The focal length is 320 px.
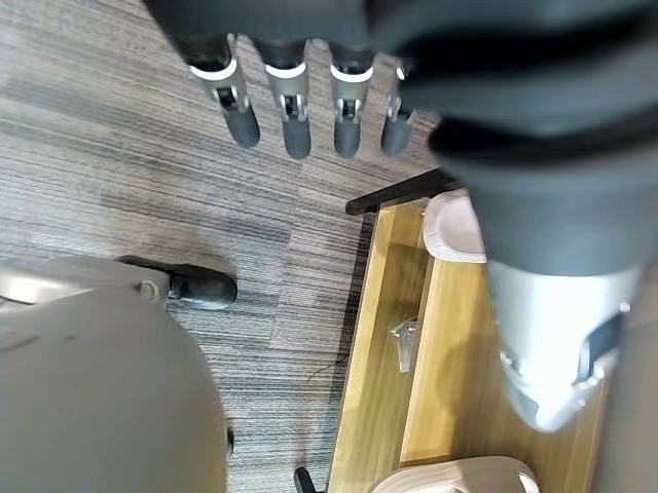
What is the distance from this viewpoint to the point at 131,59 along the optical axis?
0.52m

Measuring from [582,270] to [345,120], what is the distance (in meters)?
0.12

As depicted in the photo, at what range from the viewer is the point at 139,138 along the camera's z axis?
1.722ft

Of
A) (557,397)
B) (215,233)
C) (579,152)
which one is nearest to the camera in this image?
(579,152)

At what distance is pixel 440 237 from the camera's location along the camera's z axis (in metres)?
0.35

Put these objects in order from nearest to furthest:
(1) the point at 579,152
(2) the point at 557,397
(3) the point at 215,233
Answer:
(1) the point at 579,152, (2) the point at 557,397, (3) the point at 215,233

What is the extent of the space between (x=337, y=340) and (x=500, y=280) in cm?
61.0

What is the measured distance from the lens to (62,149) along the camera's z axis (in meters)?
0.49

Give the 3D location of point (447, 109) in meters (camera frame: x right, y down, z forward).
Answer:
(0.024, -0.033, 0.068)

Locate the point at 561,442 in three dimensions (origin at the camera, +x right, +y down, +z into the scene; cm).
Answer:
(28.3, 22.2, 40.5)

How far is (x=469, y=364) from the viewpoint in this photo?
40.2 cm

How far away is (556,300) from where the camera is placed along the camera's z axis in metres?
0.08

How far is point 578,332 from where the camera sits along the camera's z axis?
0.272ft

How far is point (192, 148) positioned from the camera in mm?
555

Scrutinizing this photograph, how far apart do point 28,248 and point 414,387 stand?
589 millimetres

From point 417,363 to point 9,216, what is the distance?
2.017ft

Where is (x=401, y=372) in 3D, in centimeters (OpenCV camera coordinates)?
(12.1, 20.1, 60.3)

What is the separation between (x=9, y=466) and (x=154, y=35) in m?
0.67

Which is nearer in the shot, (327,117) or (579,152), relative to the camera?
(579,152)

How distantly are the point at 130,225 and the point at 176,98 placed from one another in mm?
228

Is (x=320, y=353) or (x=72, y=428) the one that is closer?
(x=72, y=428)

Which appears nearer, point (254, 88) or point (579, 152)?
point (579, 152)

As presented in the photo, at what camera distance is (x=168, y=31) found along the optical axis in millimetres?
75
